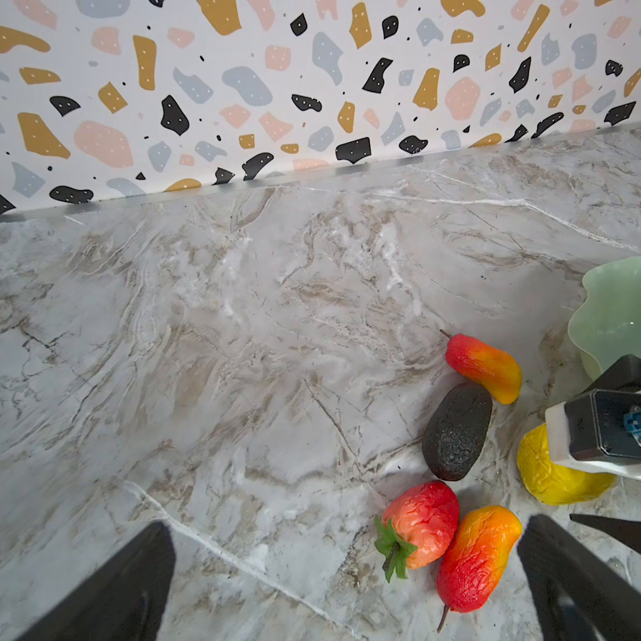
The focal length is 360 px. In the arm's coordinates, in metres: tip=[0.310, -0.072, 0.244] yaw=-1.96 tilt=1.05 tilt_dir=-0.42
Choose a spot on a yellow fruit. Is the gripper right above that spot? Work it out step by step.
Yellow fruit: pixel (561, 486)
Spot straight below the gripper: (330, 573)
Error right in the picture ≈ 0.188 m
Error up in the picture ≈ 0.052 m
Picture right, in the arm's axes = (cos(yaw), sin(yaw)) = (cos(-1.96), sin(-1.96)) = (-0.379, -0.925)
Picture up, in the arm's axes = (-sin(yaw), cos(yaw)) = (0.925, -0.379)
Move = error right × picture right + error up × picture up = 0.188 × (-0.379, -0.925) + 0.052 × (0.925, -0.379) = (-0.023, -0.194) m
New position = tip + move = (0.310, -0.072) + (-0.023, -0.194) = (0.287, -0.266) m
Distance to move = √((-0.023)² + (-0.194)²) = 0.195 m
Lined up (within 0.02 m)? 0.195 ≥ 0.02, so no
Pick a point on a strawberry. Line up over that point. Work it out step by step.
Strawberry: pixel (419, 522)
Spot straight below the gripper: (330, 573)
Error right in the picture ≈ 0.065 m
Error up in the picture ≈ 0.028 m
Picture right, in the arm's axes = (cos(yaw), sin(yaw)) = (cos(-1.96), sin(-1.96)) = (-0.379, -0.925)
Picture up, in the arm's axes = (-sin(yaw), cos(yaw)) = (0.925, -0.379)
Move = error right × picture right + error up × picture up = 0.065 × (-0.379, -0.925) + 0.028 × (0.925, -0.379) = (0.001, -0.071) m
New position = tip + move = (0.310, -0.072) + (0.001, -0.071) = (0.311, -0.143) m
Distance to move = √(0.001² + (-0.071)²) = 0.071 m
Lined up to begin with (within 0.02 m)? 0.071 ≥ 0.02, so no
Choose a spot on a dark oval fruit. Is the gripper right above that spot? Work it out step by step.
Dark oval fruit: pixel (458, 425)
Spot straight below the gripper: (330, 573)
Error right in the picture ≈ 0.106 m
Error up in the picture ≈ 0.097 m
Picture right, in the arm's axes = (cos(yaw), sin(yaw)) = (cos(-1.96), sin(-1.96)) = (-0.379, -0.925)
Picture up, in the arm's axes = (-sin(yaw), cos(yaw)) = (0.925, -0.379)
Move = error right × picture right + error up × picture up = 0.106 × (-0.379, -0.925) + 0.097 × (0.925, -0.379) = (0.050, -0.135) m
New position = tip + move = (0.310, -0.072) + (0.050, -0.135) = (0.360, -0.207) m
Distance to move = √(0.050² + (-0.135)²) = 0.144 m
Lined up (within 0.02 m)? 0.144 ≥ 0.02, so no
